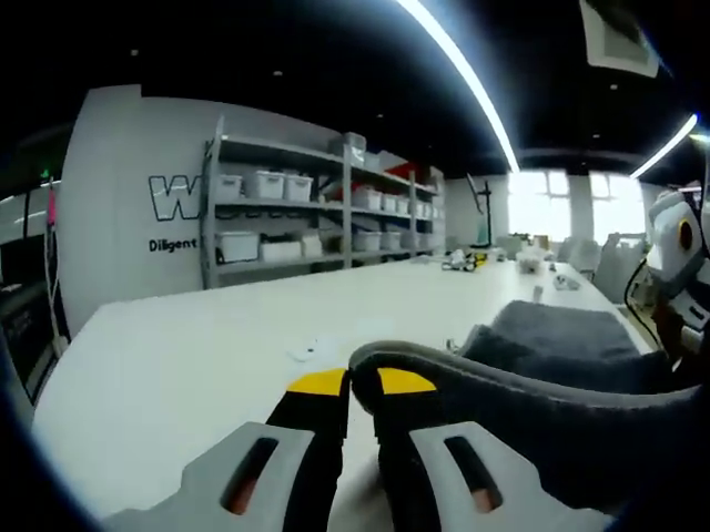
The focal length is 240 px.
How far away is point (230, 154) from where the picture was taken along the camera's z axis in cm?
191.9

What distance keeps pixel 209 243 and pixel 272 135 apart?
1.705m

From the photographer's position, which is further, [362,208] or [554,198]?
[554,198]

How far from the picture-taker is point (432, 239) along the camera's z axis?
4.544 metres

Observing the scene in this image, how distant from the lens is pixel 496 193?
16.604 ft

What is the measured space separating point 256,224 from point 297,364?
2528 millimetres

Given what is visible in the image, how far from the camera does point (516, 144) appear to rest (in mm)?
3701

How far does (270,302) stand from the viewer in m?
0.611

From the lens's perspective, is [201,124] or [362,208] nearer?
[201,124]

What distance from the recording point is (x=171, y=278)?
177.9cm

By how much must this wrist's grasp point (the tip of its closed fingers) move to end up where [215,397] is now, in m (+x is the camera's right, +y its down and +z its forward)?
(-0.162, 0.102, 0.077)

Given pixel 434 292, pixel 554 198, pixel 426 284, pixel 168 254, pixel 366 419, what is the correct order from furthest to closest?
pixel 554 198
pixel 168 254
pixel 426 284
pixel 434 292
pixel 366 419

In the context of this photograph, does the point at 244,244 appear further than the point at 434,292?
Yes

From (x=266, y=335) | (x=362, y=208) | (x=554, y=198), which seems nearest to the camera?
(x=266, y=335)

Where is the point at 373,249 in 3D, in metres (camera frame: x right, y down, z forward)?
(0.193, -0.205, 3.239)

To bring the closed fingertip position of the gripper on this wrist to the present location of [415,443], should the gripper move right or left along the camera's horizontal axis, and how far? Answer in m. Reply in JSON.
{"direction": "right", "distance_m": 0.020}

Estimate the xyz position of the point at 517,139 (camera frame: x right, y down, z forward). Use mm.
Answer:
(3203, -2545, 3455)

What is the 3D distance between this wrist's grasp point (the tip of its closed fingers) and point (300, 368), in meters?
0.204

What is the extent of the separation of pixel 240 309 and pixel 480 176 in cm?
639.8

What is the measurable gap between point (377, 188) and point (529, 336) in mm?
3972

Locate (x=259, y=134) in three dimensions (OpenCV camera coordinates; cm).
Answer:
(-121.2, -157.6, 235.0)

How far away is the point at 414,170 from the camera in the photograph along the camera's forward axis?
4801 mm

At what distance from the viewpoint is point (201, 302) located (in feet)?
1.883

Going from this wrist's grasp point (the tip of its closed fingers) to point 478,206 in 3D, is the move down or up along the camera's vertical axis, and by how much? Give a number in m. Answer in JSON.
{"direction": "up", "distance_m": 0.583}

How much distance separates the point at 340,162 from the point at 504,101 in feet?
9.062

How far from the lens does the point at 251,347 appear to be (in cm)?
34.0

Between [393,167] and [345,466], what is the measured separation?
16.016 feet
